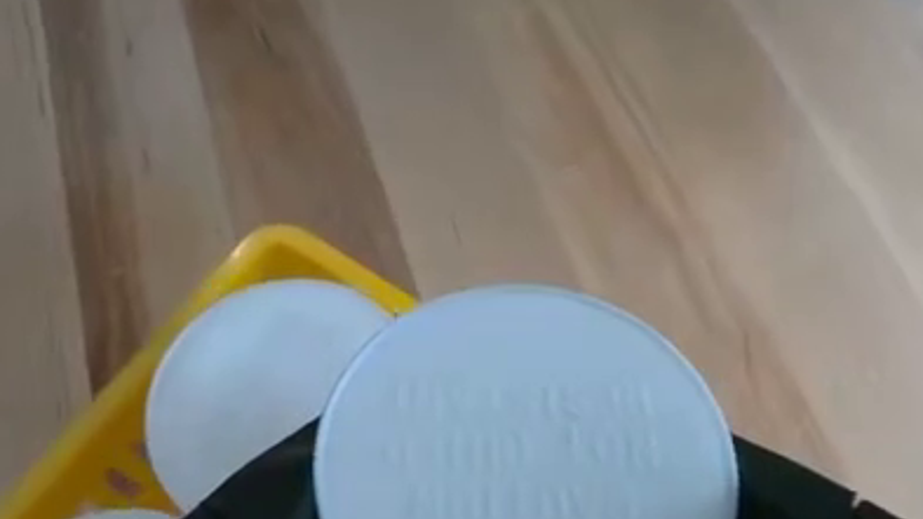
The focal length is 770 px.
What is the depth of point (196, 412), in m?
0.12
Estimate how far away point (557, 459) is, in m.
0.08
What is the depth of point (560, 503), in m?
0.08
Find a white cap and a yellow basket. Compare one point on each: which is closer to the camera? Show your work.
White cap: at (522, 466), depth ≈ 7.9 cm
Yellow basket: at (90, 475), depth ≈ 13.4 cm
Depths: 7.9 < 13.4
Answer: white cap
